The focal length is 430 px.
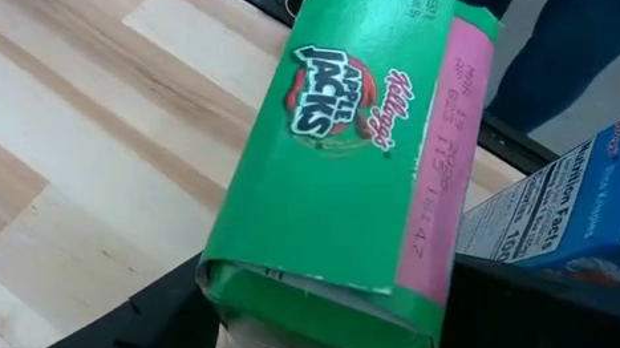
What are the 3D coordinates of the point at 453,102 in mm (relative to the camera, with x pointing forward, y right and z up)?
(79, 25, 12)

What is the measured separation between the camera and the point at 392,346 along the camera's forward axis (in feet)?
0.222

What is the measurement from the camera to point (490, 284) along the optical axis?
75 mm

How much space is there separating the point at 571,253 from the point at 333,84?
0.060 metres

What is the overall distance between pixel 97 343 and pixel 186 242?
0.415 feet

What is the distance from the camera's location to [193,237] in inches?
7.21

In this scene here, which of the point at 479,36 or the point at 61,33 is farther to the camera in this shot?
the point at 61,33

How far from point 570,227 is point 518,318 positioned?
4.2 cm

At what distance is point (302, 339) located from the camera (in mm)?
71

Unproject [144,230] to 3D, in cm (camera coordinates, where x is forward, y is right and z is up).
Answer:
(18.0, -7.2, -2.4)

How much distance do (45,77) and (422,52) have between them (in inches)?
7.57

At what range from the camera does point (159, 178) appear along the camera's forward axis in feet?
0.626

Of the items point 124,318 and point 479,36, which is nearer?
point 124,318

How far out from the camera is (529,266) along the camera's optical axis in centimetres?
10.3

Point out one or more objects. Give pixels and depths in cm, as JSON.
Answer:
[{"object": "light blue box", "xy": [583, 219], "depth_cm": 9.4}]

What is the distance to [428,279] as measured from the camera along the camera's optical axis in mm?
68

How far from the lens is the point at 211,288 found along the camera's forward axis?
0.222 feet

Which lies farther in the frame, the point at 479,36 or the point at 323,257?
the point at 479,36
